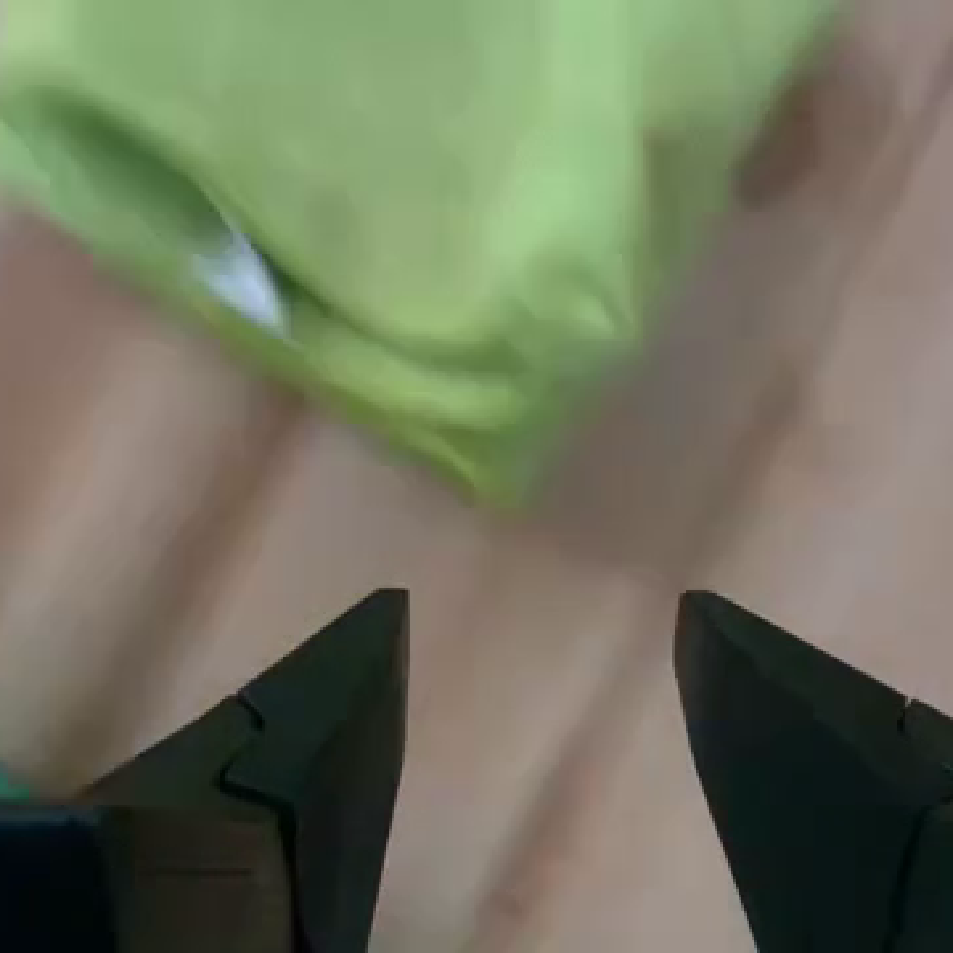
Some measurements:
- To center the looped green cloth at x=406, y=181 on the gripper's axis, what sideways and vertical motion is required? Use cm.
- left 2.7 centimetres, then up 5.4 centimetres
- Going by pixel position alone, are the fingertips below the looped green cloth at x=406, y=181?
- yes
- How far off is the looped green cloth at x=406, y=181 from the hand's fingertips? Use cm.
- approx 12.3 centimetres
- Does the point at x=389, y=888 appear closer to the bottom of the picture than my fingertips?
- yes
